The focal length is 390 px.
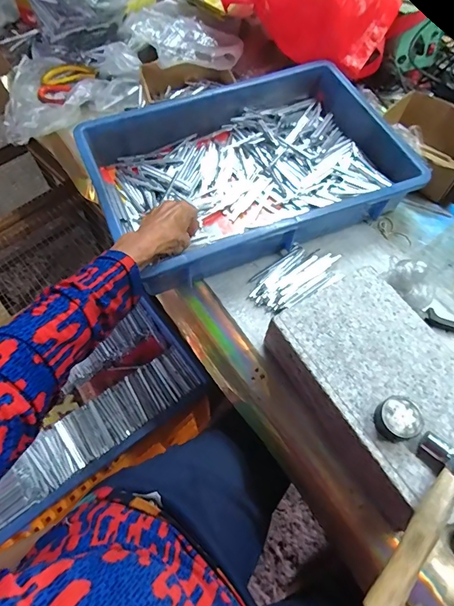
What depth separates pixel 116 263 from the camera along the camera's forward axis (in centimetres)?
39.3

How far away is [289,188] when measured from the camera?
1.977ft

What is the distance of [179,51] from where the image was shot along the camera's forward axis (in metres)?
0.655

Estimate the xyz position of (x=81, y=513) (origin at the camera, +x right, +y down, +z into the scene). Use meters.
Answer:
(-0.158, 0.228, 0.423)

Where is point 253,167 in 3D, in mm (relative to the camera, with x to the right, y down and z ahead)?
(43, -218, 623)

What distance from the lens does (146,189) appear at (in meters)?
0.599

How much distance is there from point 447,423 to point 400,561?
133mm

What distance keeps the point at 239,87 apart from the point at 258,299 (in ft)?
1.179

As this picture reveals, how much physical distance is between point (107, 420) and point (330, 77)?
0.693 m

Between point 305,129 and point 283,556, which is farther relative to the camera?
point 283,556

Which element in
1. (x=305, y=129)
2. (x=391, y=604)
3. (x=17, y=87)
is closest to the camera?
(x=391, y=604)

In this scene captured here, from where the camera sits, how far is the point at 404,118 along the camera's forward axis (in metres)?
0.688

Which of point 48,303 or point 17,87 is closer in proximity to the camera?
point 48,303

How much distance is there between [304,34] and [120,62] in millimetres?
345

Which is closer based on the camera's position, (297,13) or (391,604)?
(391,604)

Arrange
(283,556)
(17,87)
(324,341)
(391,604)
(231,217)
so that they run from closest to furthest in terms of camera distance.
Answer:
(391,604) < (324,341) < (231,217) < (17,87) < (283,556)

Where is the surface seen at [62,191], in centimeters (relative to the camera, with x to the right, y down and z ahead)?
(-39.1, -26.5, 92.1)

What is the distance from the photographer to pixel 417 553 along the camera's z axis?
308 mm

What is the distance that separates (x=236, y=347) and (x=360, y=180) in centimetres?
32.4

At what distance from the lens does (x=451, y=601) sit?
0.368 metres

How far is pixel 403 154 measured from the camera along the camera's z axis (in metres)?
0.554

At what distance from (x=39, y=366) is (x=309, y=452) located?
1.032 feet

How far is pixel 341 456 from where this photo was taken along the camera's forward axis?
1.398 feet
